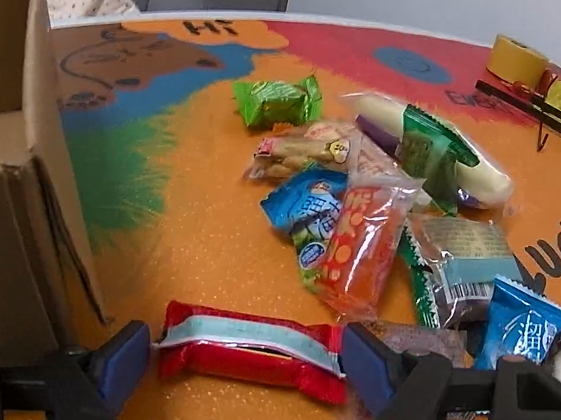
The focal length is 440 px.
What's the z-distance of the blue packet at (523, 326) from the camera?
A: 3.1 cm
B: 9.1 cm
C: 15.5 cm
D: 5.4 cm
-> C: 15.5 cm
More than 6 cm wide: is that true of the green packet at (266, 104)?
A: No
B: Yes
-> A: No
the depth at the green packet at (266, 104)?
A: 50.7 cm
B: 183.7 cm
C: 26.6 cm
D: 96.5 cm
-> C: 26.6 cm
